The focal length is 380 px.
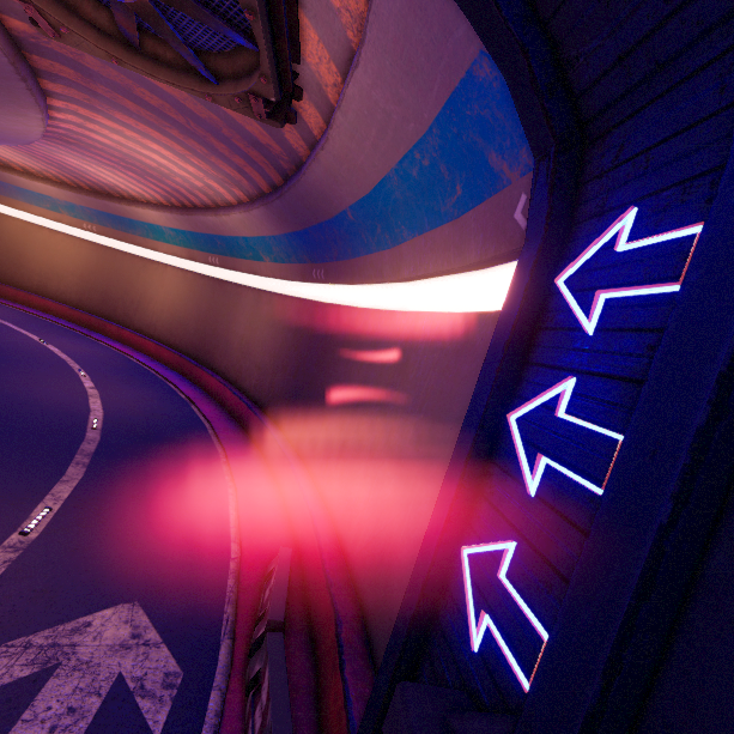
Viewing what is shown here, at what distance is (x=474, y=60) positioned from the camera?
15.8 feet

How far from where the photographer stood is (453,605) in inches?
150

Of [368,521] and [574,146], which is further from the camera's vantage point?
[368,521]

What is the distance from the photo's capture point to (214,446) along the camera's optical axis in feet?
57.7

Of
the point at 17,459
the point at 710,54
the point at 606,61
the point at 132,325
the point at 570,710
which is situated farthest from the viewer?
the point at 132,325

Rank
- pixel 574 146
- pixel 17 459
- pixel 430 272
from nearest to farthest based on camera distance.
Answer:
1. pixel 574 146
2. pixel 430 272
3. pixel 17 459

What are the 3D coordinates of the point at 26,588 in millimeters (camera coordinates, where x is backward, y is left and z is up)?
(-7548, 6731, -4388)

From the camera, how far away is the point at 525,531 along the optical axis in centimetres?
313

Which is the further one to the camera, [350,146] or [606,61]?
[350,146]

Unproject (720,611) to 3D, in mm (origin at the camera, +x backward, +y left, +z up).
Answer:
(-1766, -1650, -1142)

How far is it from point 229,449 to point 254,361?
271 inches

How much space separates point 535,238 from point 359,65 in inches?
191

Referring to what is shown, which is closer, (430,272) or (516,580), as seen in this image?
(516,580)

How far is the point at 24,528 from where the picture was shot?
29.5 feet

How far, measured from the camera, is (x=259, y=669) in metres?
6.62

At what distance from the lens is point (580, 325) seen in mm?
3259

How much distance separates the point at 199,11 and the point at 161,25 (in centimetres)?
102

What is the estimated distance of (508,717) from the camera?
259 cm

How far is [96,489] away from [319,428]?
7.08 meters

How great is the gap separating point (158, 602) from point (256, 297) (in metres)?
18.8

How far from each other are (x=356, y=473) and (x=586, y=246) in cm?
813

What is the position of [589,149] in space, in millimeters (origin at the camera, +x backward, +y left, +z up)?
(-3662, -2115, 2068)

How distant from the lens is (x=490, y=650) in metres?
3.09
